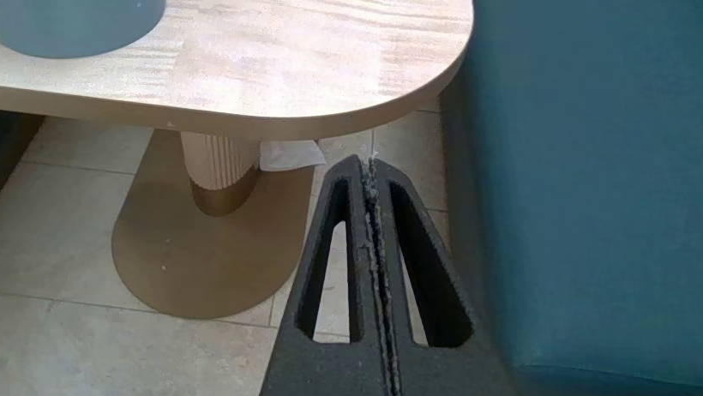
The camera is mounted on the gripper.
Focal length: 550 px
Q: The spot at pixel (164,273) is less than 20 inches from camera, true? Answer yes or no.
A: no
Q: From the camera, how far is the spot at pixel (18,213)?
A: 112.5 centimetres from the camera.
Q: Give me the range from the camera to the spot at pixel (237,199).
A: It's roughly 117.9 centimetres from the lens.
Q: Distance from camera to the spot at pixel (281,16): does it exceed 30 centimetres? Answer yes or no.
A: yes
